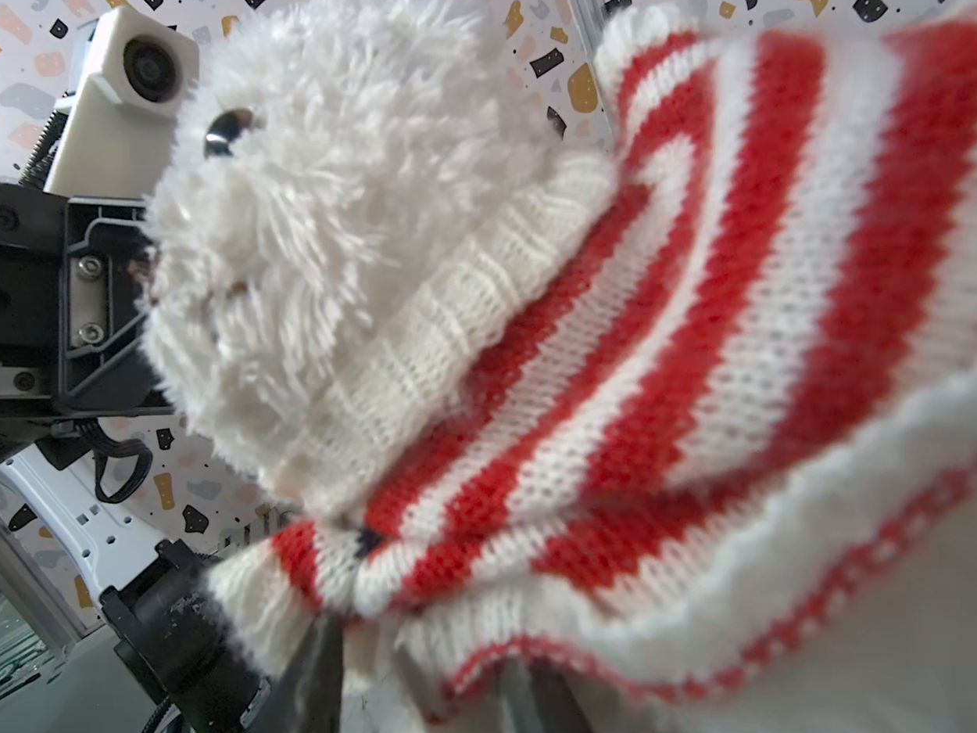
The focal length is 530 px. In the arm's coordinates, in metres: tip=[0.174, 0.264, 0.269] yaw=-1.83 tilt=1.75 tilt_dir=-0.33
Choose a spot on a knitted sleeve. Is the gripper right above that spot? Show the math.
Knitted sleeve: at (892, 221)
Where the gripper would land: (412, 629)
Gap right in the picture: about 0.075 m
Gap up in the picture: about -0.021 m, after correcting for the viewing angle (in raw pixels, the point is above the landing spot)
Picture right, in the arm's axes = (cos(yaw), sin(yaw)) = (cos(-1.83), sin(-1.83)) = (-0.256, -0.967)
Picture up, in the arm's axes = (-sin(yaw), cos(yaw)) = (0.967, -0.256)
Move = gap right * picture right + gap up * picture up = 0.075 * (-0.256, -0.967) + (-0.021) * (0.967, -0.256) = (-0.040, -0.067) m
New position = tip + move = (0.174, 0.264) + (-0.040, -0.067) = (0.134, 0.197) m
Length of the move = sqrt((-0.040)^2 + (-0.067)^2) = 0.078 m
Lined up (within 0.02 m)? 0.078 >= 0.02, so no
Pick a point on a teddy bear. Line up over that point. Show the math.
Teddy bear: at (667, 410)
Where the gripper would land: (412, 629)
Gap right in the picture: about 0.047 m
Gap up in the picture: about -0.018 m, after correcting for the viewing angle (in raw pixels, the point is above the landing spot)
Picture right, in the arm's axes = (cos(yaw), sin(yaw)) = (cos(-1.83), sin(-1.83)) = (-0.256, -0.967)
Picture up, in the arm's axes = (-sin(yaw), cos(yaw)) = (0.967, -0.256)
Move = gap right * picture right + gap up * picture up = 0.047 * (-0.256, -0.967) + (-0.018) * (0.967, -0.256) = (-0.029, -0.041) m
New position = tip + move = (0.174, 0.264) + (-0.029, -0.041) = (0.145, 0.223) m
Length of the move = sqrt((-0.029)^2 + (-0.041)^2) = 0.050 m
Lined up already (within 0.02 m)? 0.050 >= 0.02, so no
